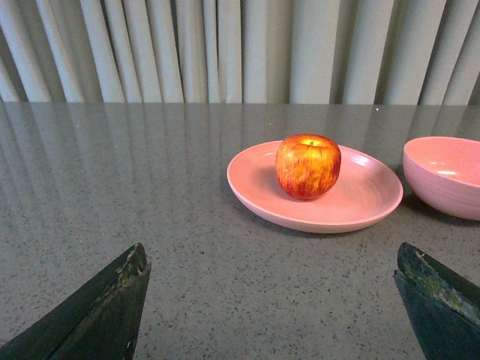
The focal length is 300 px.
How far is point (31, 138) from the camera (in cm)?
50.7
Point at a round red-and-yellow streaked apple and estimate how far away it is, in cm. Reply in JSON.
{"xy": [309, 157], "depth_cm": 29.4}
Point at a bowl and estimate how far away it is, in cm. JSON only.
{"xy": [440, 164], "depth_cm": 37.5}
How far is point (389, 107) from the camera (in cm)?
69.9
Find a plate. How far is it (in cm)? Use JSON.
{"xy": [367, 191], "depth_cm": 34.5}
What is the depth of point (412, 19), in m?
0.619
